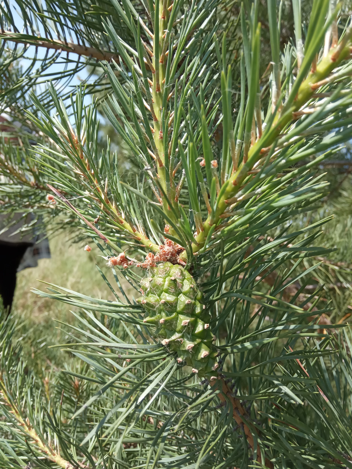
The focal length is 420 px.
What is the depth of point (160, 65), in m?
0.167
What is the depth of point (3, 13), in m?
0.207
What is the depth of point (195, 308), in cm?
16.1
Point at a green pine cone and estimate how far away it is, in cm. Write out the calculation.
Position in the image: (179, 316)
Opposite edges: (156, 266), (209, 377)
Size in the image = sqrt((209 - 156)**2 + (377 - 266)**2) = 123 px
True size ~ 4.7 cm
Distance from the camera = focal length * true size / size in the image = 420 * 4.7 / 123 = 16.0 cm
